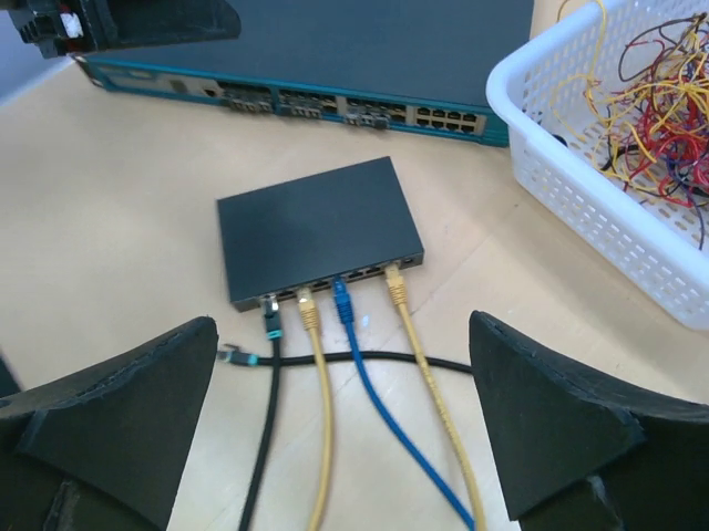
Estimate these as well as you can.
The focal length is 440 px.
I'm trying to tell which is farther from the camera, pixel (663, 312) or pixel (278, 83).
pixel (278, 83)
Distance between pixel (510, 204) and pixel (202, 102) please
Roughly is fine.
33 cm
What depth does the camera see pixel (510, 204) at? Roughly is fine.
38 cm
Work out how far pixel (595, 320) is from the camera's viewpoint. Roughly is fine.
33 cm
how far away is pixel (401, 306) from the camera in this shot
Roughly is fine.
34 cm
